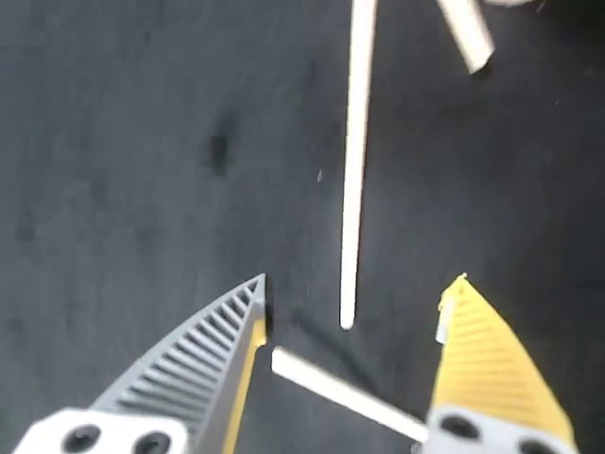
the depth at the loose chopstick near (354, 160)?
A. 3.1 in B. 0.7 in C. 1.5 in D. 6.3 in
D.
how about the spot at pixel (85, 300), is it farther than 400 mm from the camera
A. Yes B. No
B.
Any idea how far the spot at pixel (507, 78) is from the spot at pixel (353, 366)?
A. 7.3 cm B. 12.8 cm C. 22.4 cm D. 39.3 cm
B.
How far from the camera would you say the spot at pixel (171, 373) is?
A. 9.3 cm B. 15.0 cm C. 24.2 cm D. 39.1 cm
A.
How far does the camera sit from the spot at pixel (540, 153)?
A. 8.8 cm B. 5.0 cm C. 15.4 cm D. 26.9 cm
C.
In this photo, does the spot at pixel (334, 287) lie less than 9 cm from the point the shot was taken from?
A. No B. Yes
A.
